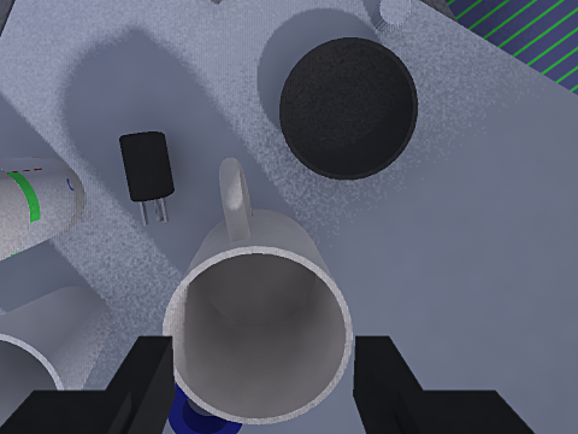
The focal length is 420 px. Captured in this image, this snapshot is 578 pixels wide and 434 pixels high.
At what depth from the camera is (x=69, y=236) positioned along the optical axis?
26.8 centimetres

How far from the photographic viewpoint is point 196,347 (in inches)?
8.51

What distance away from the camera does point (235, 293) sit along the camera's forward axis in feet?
0.92

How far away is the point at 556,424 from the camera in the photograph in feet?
1.04

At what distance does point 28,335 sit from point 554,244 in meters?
0.32

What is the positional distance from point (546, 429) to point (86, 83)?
1.308 feet

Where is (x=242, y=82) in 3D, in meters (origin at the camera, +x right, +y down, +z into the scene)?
(-0.030, -0.084, 0.260)

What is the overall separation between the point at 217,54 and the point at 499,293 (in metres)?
0.24

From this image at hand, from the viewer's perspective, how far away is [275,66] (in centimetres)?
26.0

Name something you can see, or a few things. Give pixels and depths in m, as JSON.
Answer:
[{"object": "plug", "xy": [147, 171], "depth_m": 0.229}, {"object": "cup", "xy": [5, 370], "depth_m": 0.235}, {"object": "bowl", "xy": [348, 109], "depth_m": 0.263}, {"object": "cap", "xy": [390, 15], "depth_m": 0.243}, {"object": "mug", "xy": [257, 316], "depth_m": 0.283}]

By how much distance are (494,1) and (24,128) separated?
960 mm

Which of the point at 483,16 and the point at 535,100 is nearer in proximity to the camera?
the point at 535,100

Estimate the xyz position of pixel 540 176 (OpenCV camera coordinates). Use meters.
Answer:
(0.163, -0.026, 0.284)

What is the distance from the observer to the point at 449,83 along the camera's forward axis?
26.9cm

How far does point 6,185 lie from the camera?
187mm

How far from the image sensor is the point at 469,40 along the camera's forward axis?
0.27 meters
